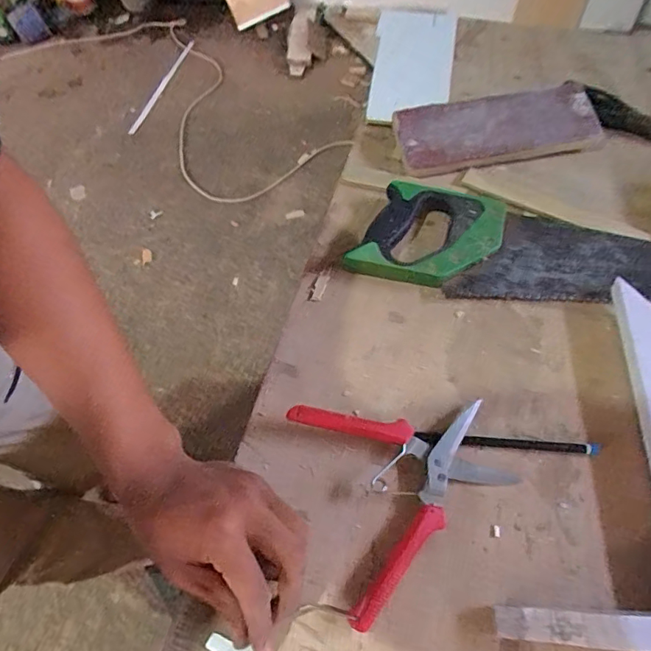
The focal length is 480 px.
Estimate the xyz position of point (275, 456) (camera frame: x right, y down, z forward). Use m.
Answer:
(-0.041, 0.107, 0.387)

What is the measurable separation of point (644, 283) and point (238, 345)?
3.295 feet

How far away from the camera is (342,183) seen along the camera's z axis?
53.8 centimetres

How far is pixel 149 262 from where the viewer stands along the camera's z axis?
1459 millimetres

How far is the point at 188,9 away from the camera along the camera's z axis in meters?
2.243

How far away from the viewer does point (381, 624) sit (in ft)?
1.073

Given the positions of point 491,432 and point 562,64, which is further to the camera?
point 562,64

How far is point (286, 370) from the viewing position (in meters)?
0.428

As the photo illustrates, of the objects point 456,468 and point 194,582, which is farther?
point 456,468

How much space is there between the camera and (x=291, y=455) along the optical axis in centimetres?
38.8

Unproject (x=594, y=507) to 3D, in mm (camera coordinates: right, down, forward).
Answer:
(202, 136, 359)

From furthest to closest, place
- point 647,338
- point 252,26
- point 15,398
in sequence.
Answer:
point 252,26, point 15,398, point 647,338

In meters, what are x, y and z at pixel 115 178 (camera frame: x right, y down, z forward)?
(-0.719, -0.502, 1.630)

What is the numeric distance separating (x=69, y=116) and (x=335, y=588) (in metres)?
2.029

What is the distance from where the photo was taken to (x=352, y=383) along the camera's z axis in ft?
1.382

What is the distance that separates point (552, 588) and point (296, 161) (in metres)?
1.552

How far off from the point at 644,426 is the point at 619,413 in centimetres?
2.0

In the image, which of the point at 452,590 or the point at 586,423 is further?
the point at 586,423

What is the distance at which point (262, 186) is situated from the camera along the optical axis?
1.605 m

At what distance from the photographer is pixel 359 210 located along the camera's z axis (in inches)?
20.19

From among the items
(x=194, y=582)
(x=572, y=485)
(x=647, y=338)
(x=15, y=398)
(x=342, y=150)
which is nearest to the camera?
(x=194, y=582)

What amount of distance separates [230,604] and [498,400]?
0.256 metres

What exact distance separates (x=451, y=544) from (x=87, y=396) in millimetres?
285
